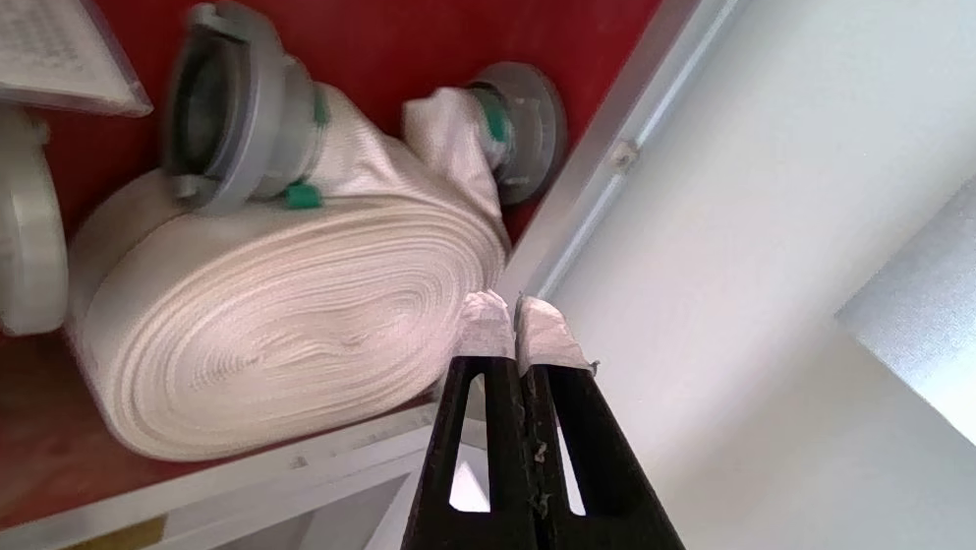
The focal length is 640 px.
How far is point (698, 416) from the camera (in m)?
0.446
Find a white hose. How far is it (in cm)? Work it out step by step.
Location: (264, 321)
Endpoints: (87, 379), (493, 182)
Size in pixels = √((493 − 87)² + (379 − 182)²) = 451 px
True size ≈ 28.5 cm
Depth = focal length × true size ÷ size in pixels = 640 × 28.5 ÷ 451 = 40.4 cm
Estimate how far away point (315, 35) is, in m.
0.408
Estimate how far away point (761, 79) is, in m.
0.361
